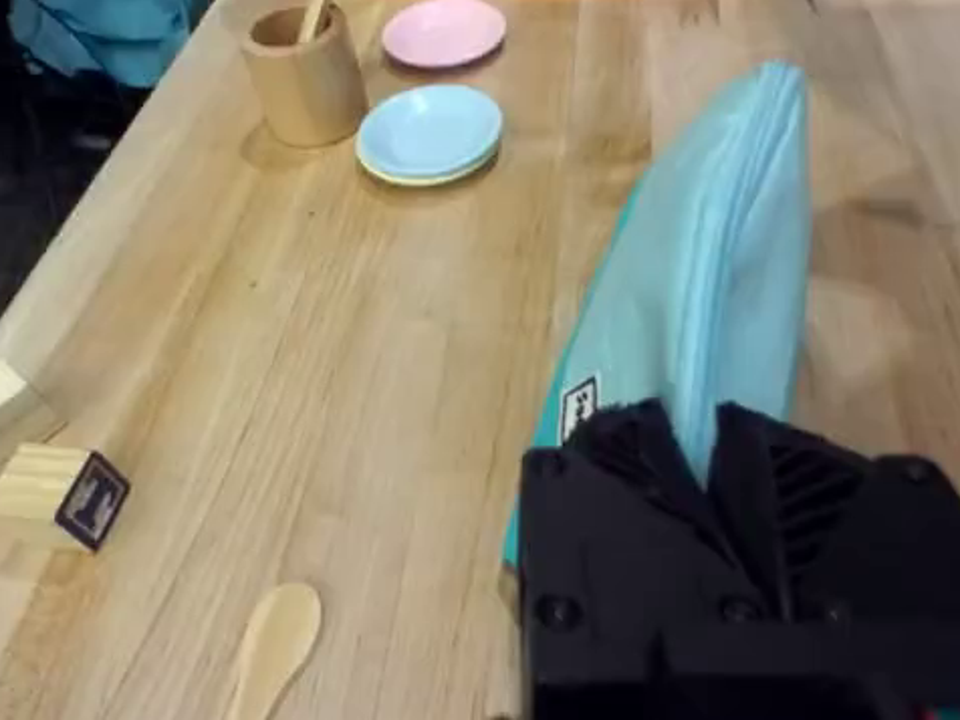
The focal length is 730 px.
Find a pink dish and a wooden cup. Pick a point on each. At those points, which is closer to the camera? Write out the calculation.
Pink dish: pixel (448, 27), depth ≈ 47.8 cm
Wooden cup: pixel (305, 75), depth ≈ 38.8 cm
Comparison: 38.8 < 47.8
Closer to the camera: wooden cup
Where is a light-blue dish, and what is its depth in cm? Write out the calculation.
Pixel: (430, 128)
Opposite edges: (360, 131), (499, 131)
Size in pixels = 499 - 360 = 139 px
True size ≈ 7.7 cm
Depth = focal length * true size / size in pixels = 730 * 7.7 / 139 = 40.4 cm
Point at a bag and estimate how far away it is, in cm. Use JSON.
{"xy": [686, 337], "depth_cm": 19.9}
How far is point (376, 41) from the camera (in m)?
0.487
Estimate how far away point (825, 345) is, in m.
0.308
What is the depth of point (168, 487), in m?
0.292
